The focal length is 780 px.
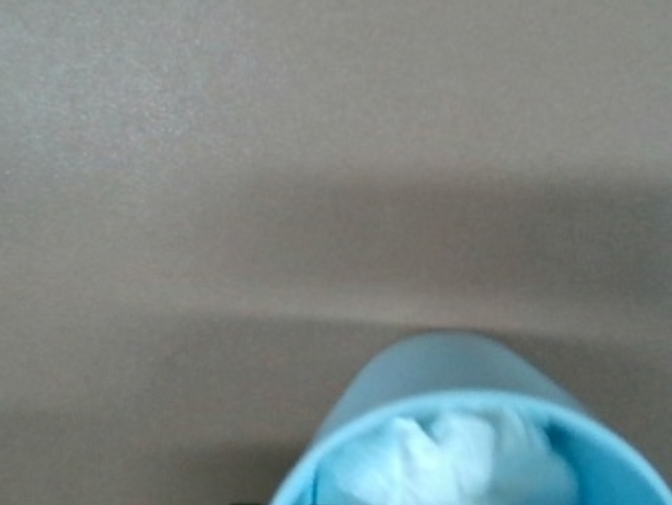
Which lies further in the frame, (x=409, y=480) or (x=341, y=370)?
(x=341, y=370)

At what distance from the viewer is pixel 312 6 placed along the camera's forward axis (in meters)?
0.20

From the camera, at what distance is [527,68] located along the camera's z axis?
200mm

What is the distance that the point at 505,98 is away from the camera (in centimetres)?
20.1

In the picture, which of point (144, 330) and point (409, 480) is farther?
point (144, 330)

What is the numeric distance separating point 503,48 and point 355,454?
0.11 metres

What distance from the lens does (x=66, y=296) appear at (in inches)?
8.21

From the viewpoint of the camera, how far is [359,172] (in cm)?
20.3

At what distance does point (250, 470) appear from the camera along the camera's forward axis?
0.703 ft

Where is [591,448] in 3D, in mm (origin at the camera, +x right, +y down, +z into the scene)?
(60, 46, 179)

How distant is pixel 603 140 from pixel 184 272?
0.12 meters

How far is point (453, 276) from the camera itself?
0.21 m

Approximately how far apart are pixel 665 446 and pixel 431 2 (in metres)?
0.14

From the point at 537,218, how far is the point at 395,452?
0.07 meters

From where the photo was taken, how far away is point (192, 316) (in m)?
0.21

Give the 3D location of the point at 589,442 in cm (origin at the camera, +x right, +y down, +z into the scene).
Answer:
(5.9, 4.5, 18.0)

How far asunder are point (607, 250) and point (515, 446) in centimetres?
5.9

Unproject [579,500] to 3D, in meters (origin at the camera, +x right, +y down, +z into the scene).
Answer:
(0.059, 0.060, 0.184)

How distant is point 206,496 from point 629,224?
13.7cm

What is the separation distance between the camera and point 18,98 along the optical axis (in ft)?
0.66

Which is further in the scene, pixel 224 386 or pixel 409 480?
pixel 224 386
